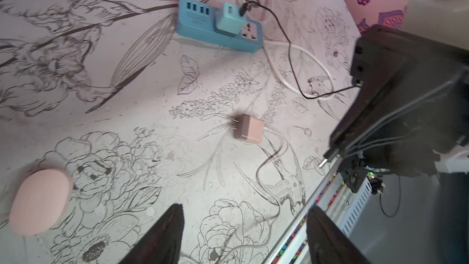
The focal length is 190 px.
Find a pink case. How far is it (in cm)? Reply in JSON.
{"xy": [41, 203], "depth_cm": 19.8}
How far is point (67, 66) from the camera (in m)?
0.246
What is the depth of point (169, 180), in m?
0.276
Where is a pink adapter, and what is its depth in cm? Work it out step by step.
Pixel: (248, 132)
Endpoints: (234, 126), (263, 131)
Apparent size = sqrt((263 - 234)^2 + (131 - 126)^2) = 29 px
Physical size ≈ 5.2 cm
Depth = focal length * physical size / apparent size = 190 * 5.2 / 29 = 34.1 cm
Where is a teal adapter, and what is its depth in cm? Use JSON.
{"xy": [229, 18], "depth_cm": 29.0}
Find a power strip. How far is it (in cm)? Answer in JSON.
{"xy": [195, 22], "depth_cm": 30.9}
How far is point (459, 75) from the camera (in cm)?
12.3
